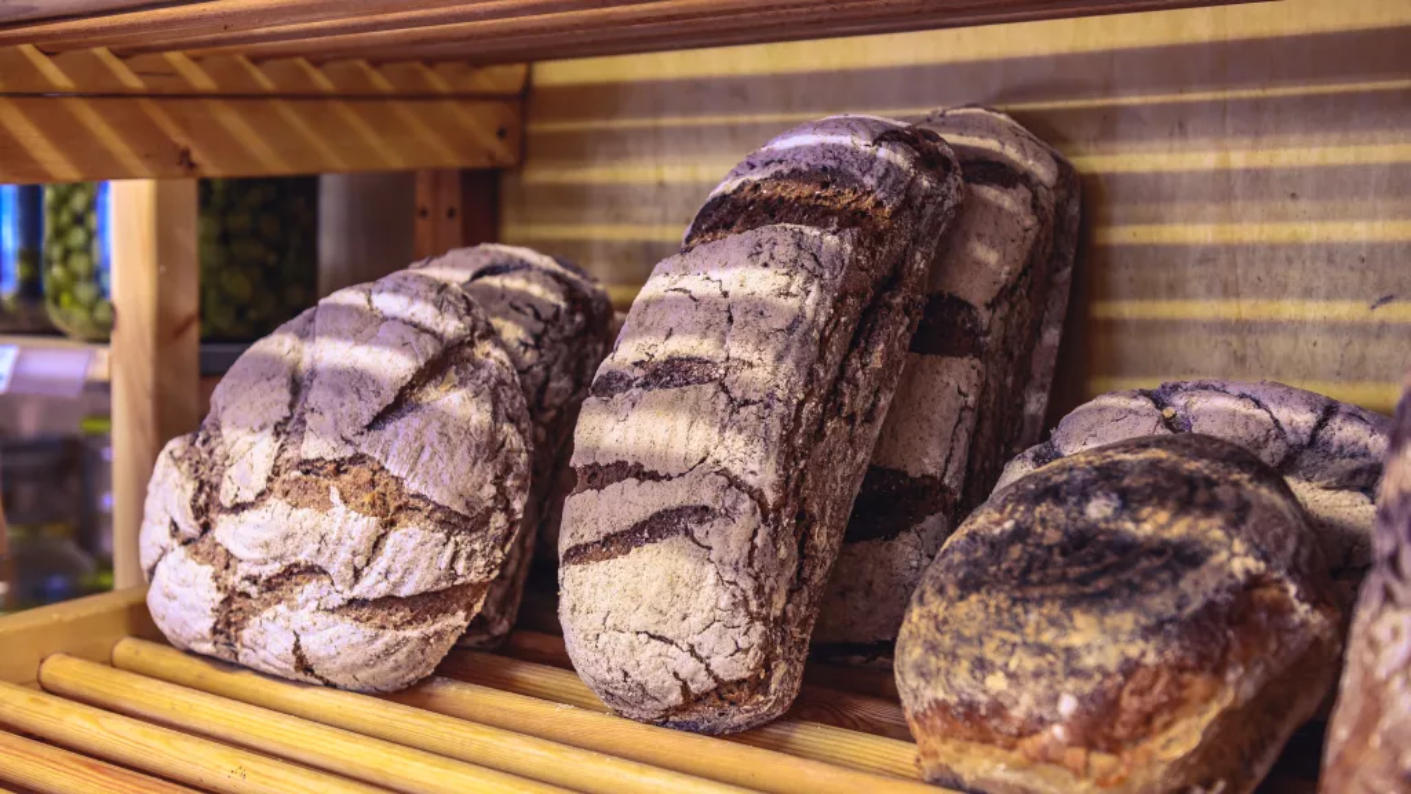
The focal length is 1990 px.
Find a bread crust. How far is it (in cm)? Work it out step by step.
Position in the image: (746, 421)
Opposite edges: (631, 714), (864, 120)
Size in the image = √((864 - 631)² + (714 - 120)²) = 638 px
Real size ≈ 28.0 cm
Depth = focal length · real size / size in the image = 1990 · 28.0 / 638 = 87.3 cm
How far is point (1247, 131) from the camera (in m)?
0.989
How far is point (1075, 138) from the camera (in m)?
1.041
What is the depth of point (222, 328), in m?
1.198
